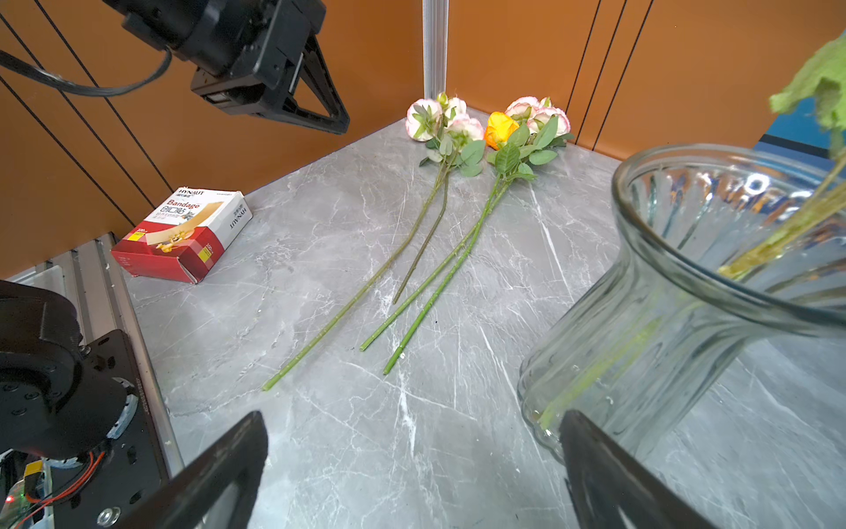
the red bandage box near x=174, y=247 distance (gripper tips) (centimetres): 42
the vase left/right of gripper: right
forward distance from the fingertips along the approach axis to the vase (centimetres): 5
